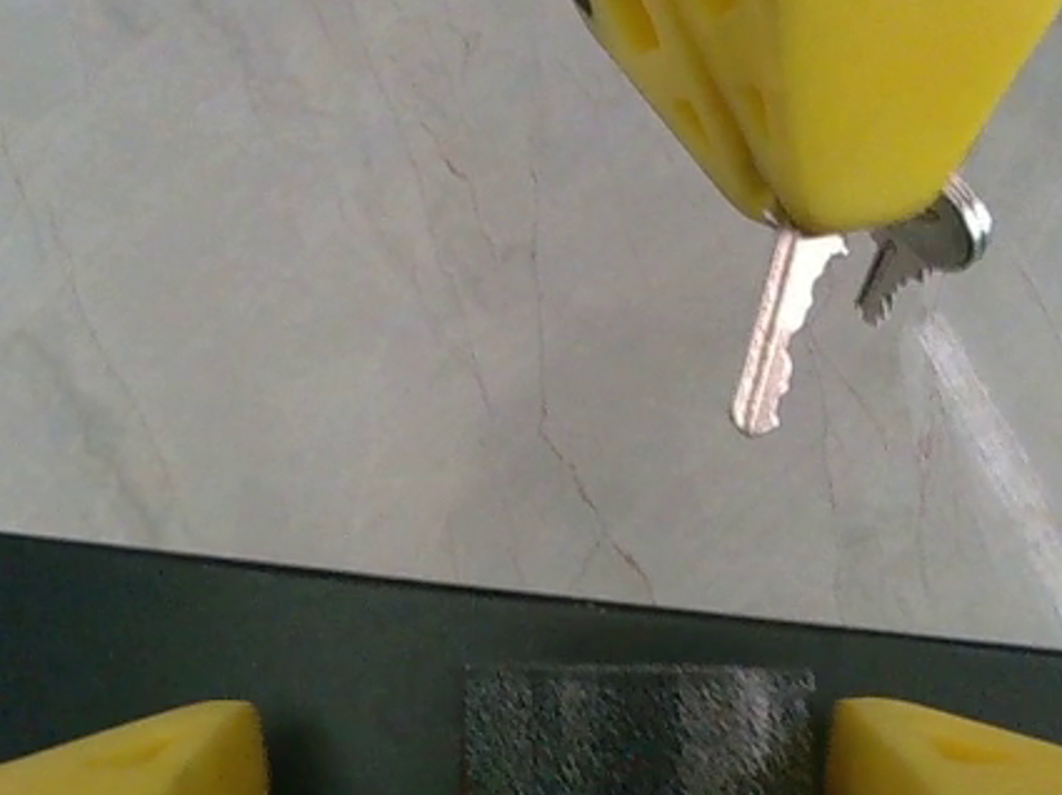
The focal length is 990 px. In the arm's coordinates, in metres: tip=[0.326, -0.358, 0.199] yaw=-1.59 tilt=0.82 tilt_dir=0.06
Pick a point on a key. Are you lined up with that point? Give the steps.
Key: pixel (948, 236)
Spot straight below the gripper: (546, 754)
Gap right in the image ≈ 0.045 m
Gap up in the image ≈ 0.053 m
Image right, in the arm's axes = (cos(yaw), sin(yaw)) = (cos(-1.59), sin(-1.59)) = (-0.019, -1.000)
Image up, in the arm's axes = (-sin(yaw), cos(yaw)) = (1.000, -0.019)
Move = gap right × image right + gap up × image up = 0.045 × (-0.019, -1.000) + 0.053 × (1.000, -0.019) = (0.052, -0.046) m
New position = tip + move = (0.326, -0.358) + (0.052, -0.046) = (0.378, -0.404) m
Distance to move = √(0.052² + (-0.046)²) = 0.069 m
Lined up (within 0.02 m)? 0.069 ≥ 0.02, so no
